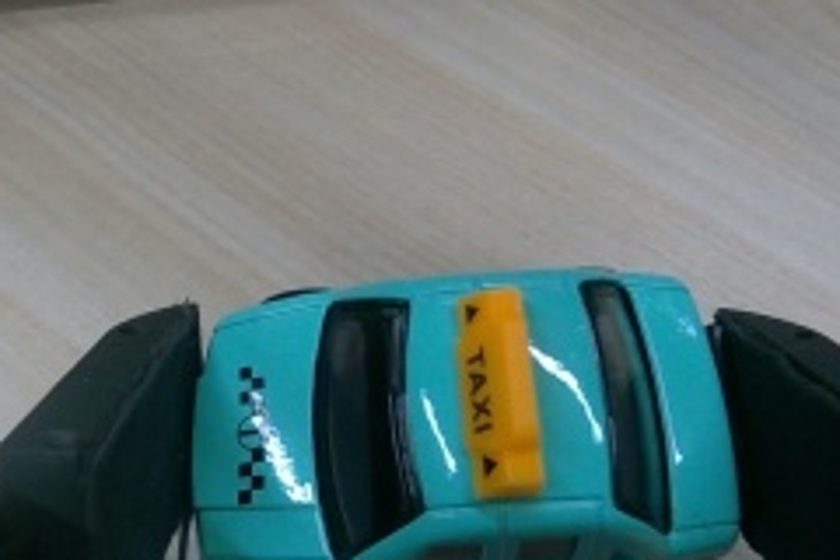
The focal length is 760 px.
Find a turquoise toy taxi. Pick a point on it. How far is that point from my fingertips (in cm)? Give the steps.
Where the fingertips would meet: pixel (447, 348), depth ≈ 11.2 cm
Turquoise toy taxi: pixel (463, 446), depth ≈ 7.3 cm
Forward = object depth - fingertip depth = 7.3 - 11.2 = -3.9 cm
Right of the fingertips ≈ -0.1 cm
Down from the fingertips ≈ 0.7 cm
Distance = √(forward² + right² + down²) = √((-3.9)² + (-0.1)² + 0.7²) = 4.0 cm
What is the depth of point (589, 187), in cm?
13.5
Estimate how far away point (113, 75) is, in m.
0.146
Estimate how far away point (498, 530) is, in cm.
7.1
